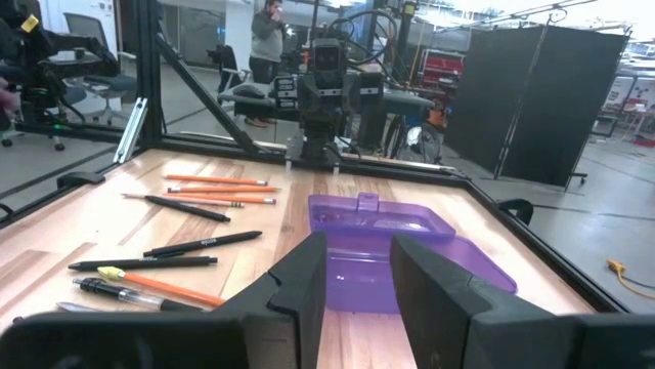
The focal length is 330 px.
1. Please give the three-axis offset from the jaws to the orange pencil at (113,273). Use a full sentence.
The end effector reaches the orange pencil at (113,273) with its fingertips after moving 23 centimeters left, 14 centimeters down and 19 centimeters forward.
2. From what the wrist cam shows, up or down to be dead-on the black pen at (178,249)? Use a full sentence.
In the wrist camera image, pointing straight at the black pen at (178,249) requires the gripper to move down.
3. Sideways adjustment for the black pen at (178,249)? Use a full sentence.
Compared with the fingertips, the black pen at (178,249) sits off to the side by 19 centimeters left.
